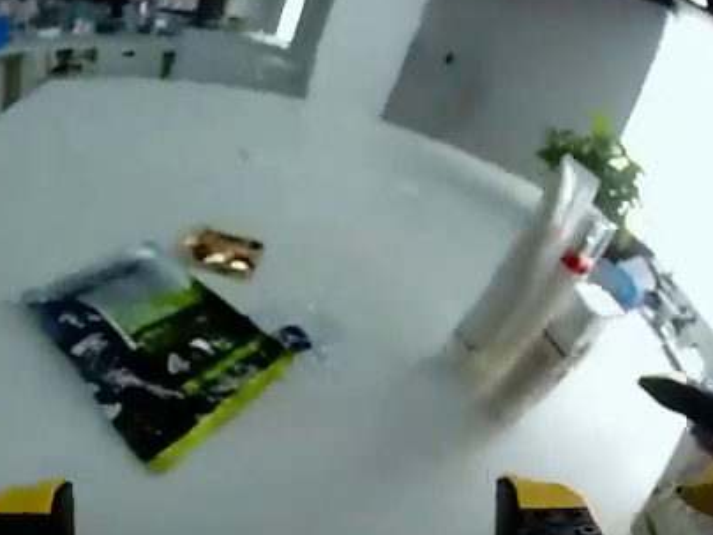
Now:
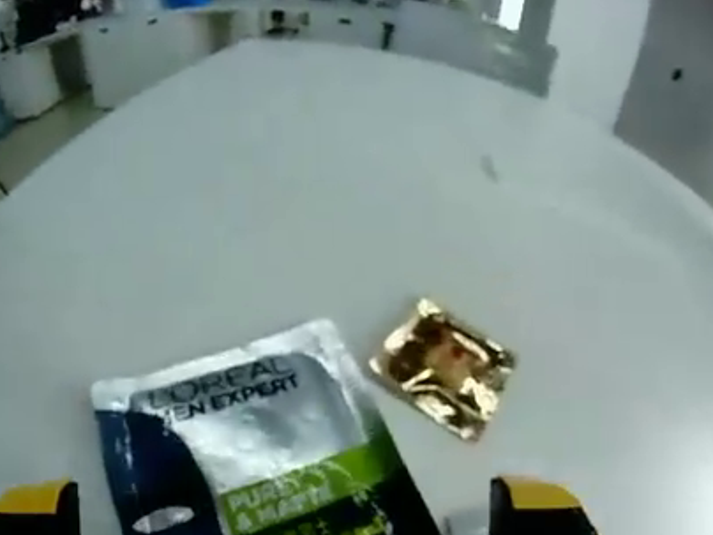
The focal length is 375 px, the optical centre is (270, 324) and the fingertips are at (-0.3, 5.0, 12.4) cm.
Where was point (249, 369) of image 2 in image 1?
[112, 266]
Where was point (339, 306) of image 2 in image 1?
[150, 235]
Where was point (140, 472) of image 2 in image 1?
[67, 325]
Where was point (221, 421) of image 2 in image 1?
[104, 288]
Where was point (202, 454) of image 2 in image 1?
[98, 305]
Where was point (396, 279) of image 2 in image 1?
[183, 221]
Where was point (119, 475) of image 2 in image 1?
[53, 330]
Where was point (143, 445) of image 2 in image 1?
[63, 311]
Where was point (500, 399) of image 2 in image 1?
[260, 263]
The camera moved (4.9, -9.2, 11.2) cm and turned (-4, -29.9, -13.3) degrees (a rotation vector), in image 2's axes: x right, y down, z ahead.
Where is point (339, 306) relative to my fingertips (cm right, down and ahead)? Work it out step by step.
Same point in image 1: (150, 235)
Lens distortion: too large to triangulate
Estimated depth ≈ 19.1 cm
Right of the camera = (x − centre x) × depth / focal length = (339 − 270) × 19.1 / 375 = 3.5 cm
Down from the camera = (y − centre y) × depth / focal length = (306 − 324) × 19.1 / 375 = -0.9 cm
Offset = (right, down, depth) − fingertips = (3.5, -0.9, 19.1) − (-0.3, 5.0, 12.4) = (3.8, -5.9, 6.7) cm
Between the fingers? no
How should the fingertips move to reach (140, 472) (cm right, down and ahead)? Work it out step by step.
Same point in image 1: (67, 325)
Lens distortion: too large to triangulate
Estimated depth ≈ 13.5 cm
Right of the camera ≈ -5.2 cm
Down from the camera ≈ 5.9 cm
Offset = (right, down, depth) − fingertips = (-5.2, 5.9, 13.5) − (-0.3, 5.0, 12.4) = (-4.9, 0.9, 1.1) cm
Between the fingers? maybe
